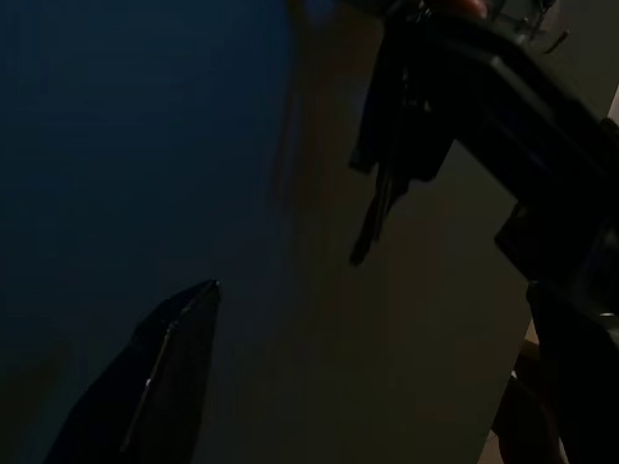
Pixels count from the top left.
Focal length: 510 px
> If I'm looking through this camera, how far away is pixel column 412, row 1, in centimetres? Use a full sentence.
Seen from the camera, pixel column 412, row 1 lies at a depth of 15.8 cm.
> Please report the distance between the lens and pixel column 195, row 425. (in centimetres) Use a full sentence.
Relative to the camera, pixel column 195, row 425 sits at a depth of 9.2 cm.
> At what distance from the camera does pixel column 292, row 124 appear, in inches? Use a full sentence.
From where the picture was taken, pixel column 292, row 124 is about 8.3 in away.
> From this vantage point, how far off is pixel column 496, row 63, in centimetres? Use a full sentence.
The distance from the camera to pixel column 496, row 63 is 13.9 cm.
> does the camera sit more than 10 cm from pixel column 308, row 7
Yes
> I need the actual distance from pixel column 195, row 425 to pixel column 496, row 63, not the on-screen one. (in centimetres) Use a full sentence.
A straight line from pixel column 195, row 425 to pixel column 496, row 63 would be 11.9 cm long.
